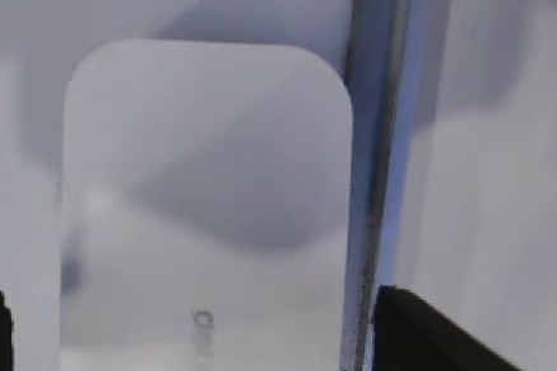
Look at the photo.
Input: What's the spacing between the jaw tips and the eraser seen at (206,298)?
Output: 1.6 cm
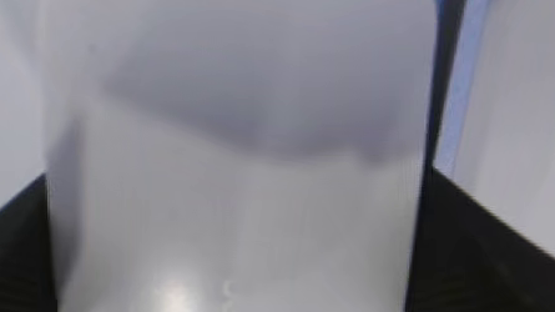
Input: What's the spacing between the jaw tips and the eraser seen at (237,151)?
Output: 2.9 cm
